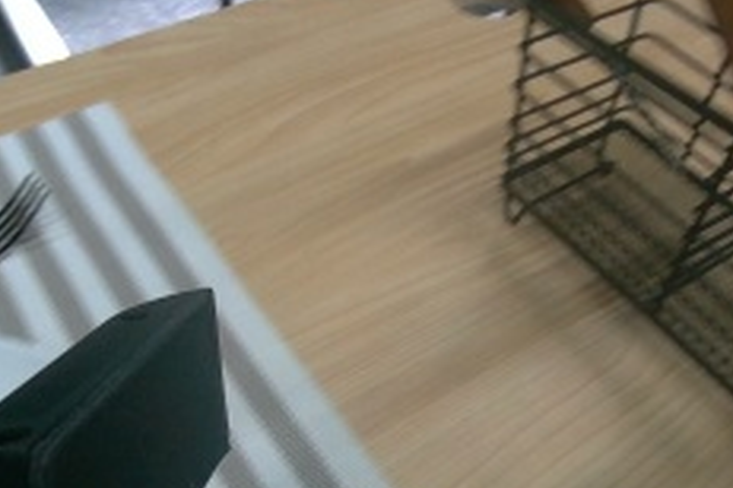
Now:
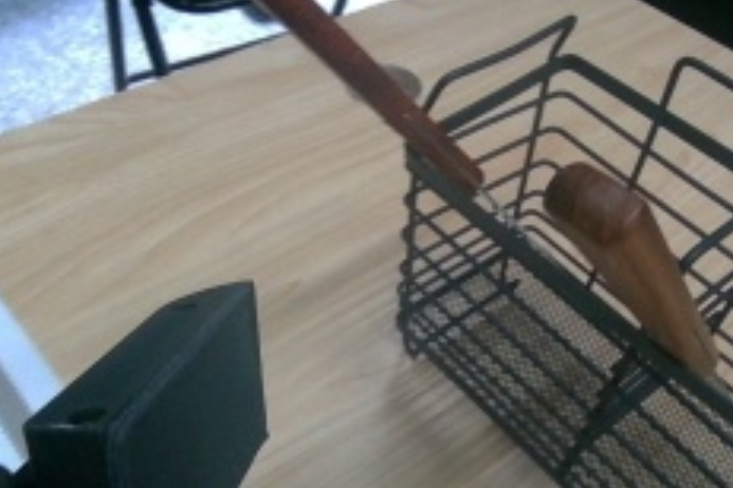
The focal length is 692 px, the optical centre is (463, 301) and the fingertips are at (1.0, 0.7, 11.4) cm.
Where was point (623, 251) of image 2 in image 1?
out of view
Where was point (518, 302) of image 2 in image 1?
[621, 176]
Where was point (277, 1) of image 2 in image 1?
out of view
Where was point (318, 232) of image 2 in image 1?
[427, 119]
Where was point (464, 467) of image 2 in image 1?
[560, 317]
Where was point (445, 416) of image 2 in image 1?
[544, 274]
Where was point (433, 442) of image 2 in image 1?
[531, 294]
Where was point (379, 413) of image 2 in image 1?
[480, 268]
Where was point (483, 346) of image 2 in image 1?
[587, 212]
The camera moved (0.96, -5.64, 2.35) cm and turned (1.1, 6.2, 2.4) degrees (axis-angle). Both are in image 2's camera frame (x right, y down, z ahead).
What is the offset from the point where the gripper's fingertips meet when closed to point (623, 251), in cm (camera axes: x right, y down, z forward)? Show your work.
Same point in image 1: out of view, so can't triangulate
Depth: about 11.3 cm
Right of the camera = (x - centre x) * depth / focal length = (623 - 463) * 11.3 / 692 = 2.6 cm
Down from the camera = (y - centre y) * depth / focal length = (251 - 301) * 11.3 / 692 = -0.8 cm
Offset = (right, down, depth) - fingertips = (2.6, -0.8, 11.3) - (1.0, 0.7, 11.4) = (1.6, -1.5, -0.1) cm
If I closed now, would that point be between the fingertips? maybe
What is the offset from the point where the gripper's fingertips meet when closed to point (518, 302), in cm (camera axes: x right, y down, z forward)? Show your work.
Same point in image 1: (621, 176)
Lens distortion: small
With the camera's turn undone = (621, 176) rotated by (-1.1, -6.2, -2.4) degrees = (539, 187)
Parallax in y = 187 - 302 = -115 px
Pixels from centre = 187 - 301 = -114 px
Depth = (focal length * move down - pixels from centre * move ahead) / parallax = (692 * (-5.64) - (-114) * 2.35) / (-115) = (-3902.88 - (-267.9)) / (-115) = -3634.98 / (-115) = 31.6 cm
Right of the camera = (x - centre x) * depth / focal length = (518 - 463) * 31.6 / 692 = 2.5 cm
Down from the camera = (y - centre y) * depth / focal length = (302 - 301) * 31.6 / 692 = 0.0 cm
Offset = (right, down, depth) - fingertips = (2.5, 0.0, 31.6) - (1.0, 0.7, 11.4) = (1.5, -0.7, 20.2) cm
If I closed now, would that point be between the fingertips? no
